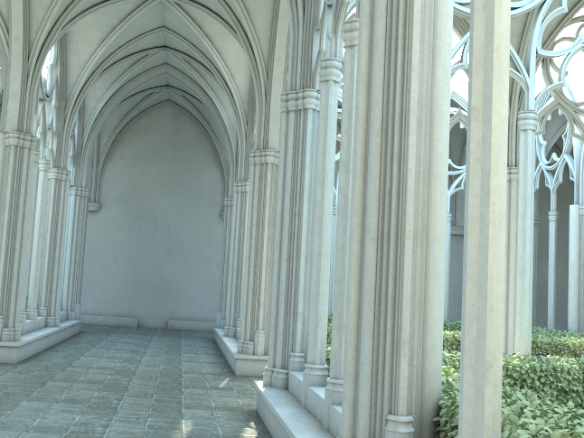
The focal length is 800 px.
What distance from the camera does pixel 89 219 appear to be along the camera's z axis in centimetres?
2671

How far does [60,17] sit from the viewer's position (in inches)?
572

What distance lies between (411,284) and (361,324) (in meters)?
0.46

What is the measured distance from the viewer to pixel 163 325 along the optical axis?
2678cm

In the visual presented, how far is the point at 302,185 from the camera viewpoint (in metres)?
9.97

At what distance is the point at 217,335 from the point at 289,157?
12181 millimetres

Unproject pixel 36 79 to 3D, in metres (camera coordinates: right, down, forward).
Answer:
(-4.69, -2.58, 14.42)

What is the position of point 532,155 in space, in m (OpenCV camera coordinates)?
(3.14, -0.83, 10.70)

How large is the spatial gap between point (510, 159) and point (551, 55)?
4.77 metres

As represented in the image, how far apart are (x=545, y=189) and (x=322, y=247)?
22324 millimetres

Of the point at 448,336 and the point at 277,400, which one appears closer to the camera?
the point at 277,400

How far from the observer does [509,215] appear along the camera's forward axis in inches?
600

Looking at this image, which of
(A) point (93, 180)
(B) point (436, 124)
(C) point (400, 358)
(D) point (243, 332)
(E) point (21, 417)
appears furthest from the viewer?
(A) point (93, 180)

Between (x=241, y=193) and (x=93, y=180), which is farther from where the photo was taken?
(x=93, y=180)

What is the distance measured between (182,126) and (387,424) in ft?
75.5

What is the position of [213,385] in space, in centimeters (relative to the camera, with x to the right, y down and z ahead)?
(-123, 260, 1255)

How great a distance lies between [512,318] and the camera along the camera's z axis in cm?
1499

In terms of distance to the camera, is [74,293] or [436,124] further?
[74,293]

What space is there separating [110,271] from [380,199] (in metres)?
22.3

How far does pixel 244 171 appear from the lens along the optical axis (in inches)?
762

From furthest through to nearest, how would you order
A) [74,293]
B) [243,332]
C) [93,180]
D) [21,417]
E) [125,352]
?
[93,180], [74,293], [125,352], [243,332], [21,417]

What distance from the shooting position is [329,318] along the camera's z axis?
22.2m

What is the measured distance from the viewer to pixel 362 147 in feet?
18.4
